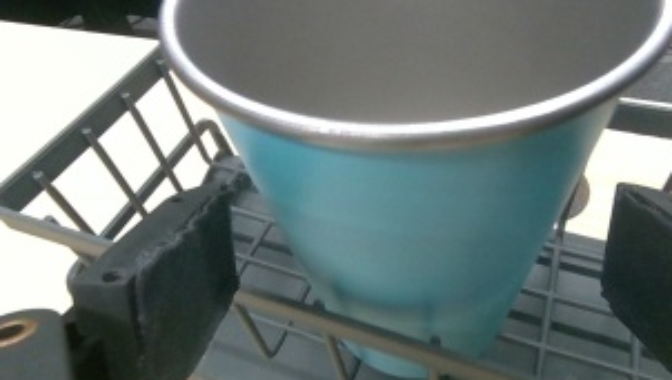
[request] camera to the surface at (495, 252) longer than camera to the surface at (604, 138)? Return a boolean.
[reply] False
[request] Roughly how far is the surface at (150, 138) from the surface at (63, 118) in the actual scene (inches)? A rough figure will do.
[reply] 8 inches
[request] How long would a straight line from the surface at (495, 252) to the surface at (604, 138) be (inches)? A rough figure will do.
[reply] 9 inches
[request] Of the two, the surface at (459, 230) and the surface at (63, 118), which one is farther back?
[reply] The surface at (63, 118)
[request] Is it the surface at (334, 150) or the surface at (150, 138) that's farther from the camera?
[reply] The surface at (150, 138)
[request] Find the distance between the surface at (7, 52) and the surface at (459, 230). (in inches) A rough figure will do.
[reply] 18 inches
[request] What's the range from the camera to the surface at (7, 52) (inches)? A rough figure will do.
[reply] 16 inches
